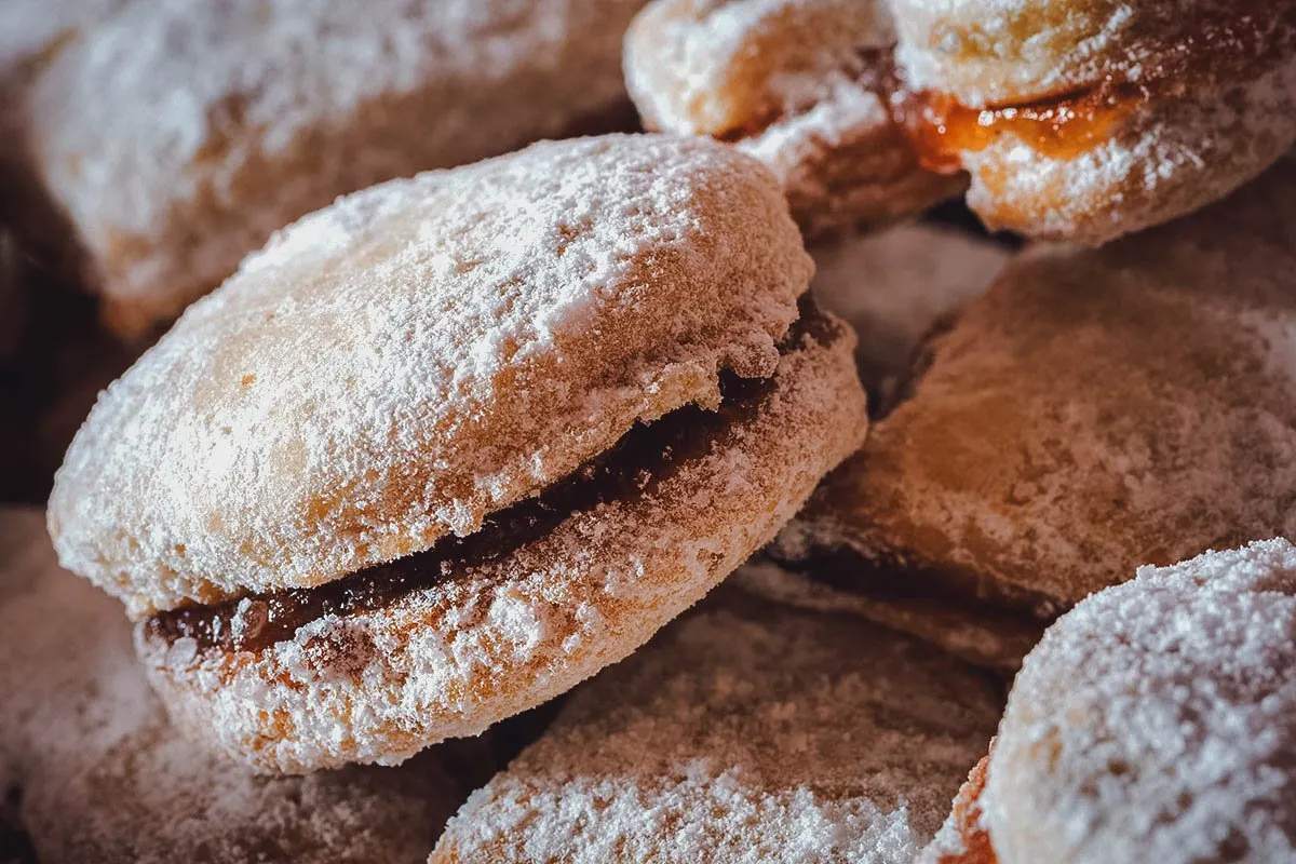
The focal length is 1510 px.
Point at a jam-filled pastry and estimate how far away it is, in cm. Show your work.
Position in the image: (458, 446)
Endpoints: (134, 608), (808, 271)
Apparent size = sqrt((808 - 134)^2 + (608 - 271)^2) = 754 px
True size: about 4.2 cm
Depth = focal length * true size / apparent size = 1510 * 4.2 / 754 = 8.4 cm
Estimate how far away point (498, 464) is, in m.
0.081
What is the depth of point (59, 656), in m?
0.111
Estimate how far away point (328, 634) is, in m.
0.085
